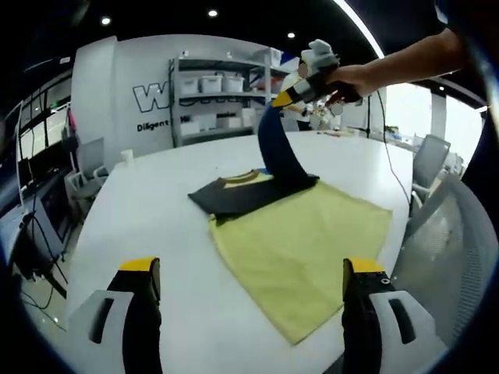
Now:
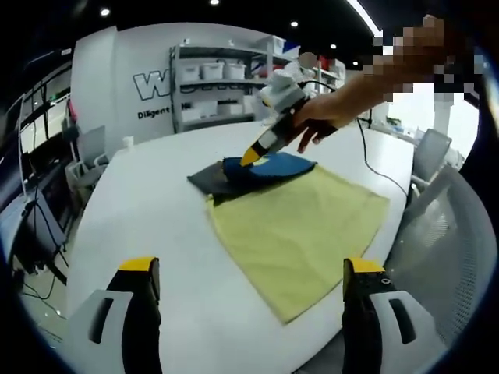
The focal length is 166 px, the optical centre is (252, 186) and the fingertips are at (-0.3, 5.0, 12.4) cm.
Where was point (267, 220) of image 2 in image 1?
[271, 240]
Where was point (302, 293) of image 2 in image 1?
[308, 314]
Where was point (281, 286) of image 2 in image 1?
[288, 308]
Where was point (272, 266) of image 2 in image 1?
[278, 288]
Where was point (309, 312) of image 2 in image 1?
[316, 333]
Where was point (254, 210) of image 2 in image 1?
[257, 230]
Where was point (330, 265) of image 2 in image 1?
[336, 284]
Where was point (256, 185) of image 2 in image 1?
[259, 203]
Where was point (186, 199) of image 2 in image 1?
[187, 217]
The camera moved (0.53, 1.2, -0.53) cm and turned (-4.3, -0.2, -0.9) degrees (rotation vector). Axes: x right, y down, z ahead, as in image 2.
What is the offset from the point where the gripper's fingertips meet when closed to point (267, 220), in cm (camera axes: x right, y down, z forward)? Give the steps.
In image 1: (271, 240)
Lens distortion: small
With the camera's turn undone = (271, 240) rotated by (4.3, 0.2, 0.9) degrees = (270, 227)
Shift in y = 227 - 220 = 7 px, too small to triangulate
Depth by eye ~ 27.1 cm
Right of the camera ~ 2.5 cm
Down from the camera ~ 5.8 cm
From the fingertips = (right, down, depth) - fingertips = (2.5, 5.8, 27.1) - (-0.3, 5.0, 12.4) = (2.8, 0.8, 14.7) cm
Would closing now pinch that exact spot? no
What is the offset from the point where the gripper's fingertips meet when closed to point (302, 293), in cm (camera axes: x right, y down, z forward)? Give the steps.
In image 1: (308, 314)
Lens distortion: too large to triangulate
Depth by eye ~ 15.7 cm
Right of the camera ~ 5.8 cm
Down from the camera ~ 12.5 cm
From the fingertips = (right, down, depth) - fingertips = (5.8, 12.5, 15.7) - (-0.3, 5.0, 12.4) = (6.1, 7.5, 3.3) cm
Would closing now pinch that exact spot? no
